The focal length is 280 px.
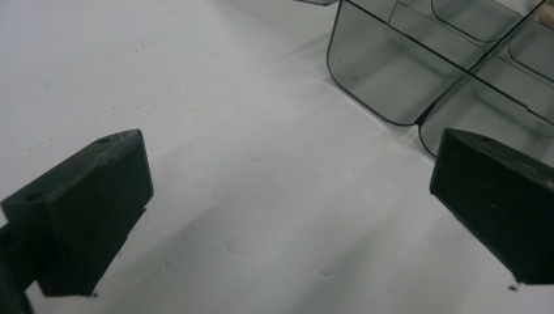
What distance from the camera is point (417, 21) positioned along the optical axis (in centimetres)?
20.7

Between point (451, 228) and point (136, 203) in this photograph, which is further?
point (451, 228)

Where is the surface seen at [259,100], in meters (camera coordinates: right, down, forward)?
(-0.009, -0.030, 0.148)

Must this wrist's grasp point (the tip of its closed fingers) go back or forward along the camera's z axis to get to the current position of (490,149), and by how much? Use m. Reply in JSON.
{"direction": "back", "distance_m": 0.046}

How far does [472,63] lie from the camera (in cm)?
18.6

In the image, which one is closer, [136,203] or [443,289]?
[136,203]

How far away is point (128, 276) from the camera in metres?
0.097

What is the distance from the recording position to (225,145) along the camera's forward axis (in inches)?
5.13

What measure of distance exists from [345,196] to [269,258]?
0.138ft

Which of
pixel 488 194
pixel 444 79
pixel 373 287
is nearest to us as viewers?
pixel 488 194

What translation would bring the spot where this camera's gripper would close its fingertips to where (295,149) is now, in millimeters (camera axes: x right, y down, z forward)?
(4, 1, 26)

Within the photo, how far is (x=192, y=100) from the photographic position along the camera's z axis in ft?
0.469

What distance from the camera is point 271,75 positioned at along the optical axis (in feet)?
0.522

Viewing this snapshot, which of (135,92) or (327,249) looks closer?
(327,249)

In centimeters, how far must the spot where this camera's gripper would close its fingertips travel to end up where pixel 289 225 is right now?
3.2

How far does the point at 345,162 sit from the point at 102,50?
5.69 inches

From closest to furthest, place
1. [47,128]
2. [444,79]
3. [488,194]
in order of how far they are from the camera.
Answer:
[488,194] → [47,128] → [444,79]

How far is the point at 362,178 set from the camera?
12.9cm

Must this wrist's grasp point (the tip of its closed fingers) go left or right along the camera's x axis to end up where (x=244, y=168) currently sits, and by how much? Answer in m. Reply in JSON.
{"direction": "left", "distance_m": 0.019}

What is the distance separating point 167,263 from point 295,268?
0.046 meters

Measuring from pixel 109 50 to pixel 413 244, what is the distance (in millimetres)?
181

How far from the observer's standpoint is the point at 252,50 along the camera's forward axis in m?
0.169

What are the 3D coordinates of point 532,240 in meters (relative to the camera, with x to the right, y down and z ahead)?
(0.047, 0.015, 0.052)

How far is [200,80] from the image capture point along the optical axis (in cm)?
15.1

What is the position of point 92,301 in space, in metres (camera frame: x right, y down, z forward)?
(-0.061, 0.047, 0.092)

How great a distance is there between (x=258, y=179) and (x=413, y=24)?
0.172 metres

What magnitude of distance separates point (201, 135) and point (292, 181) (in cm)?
4.7
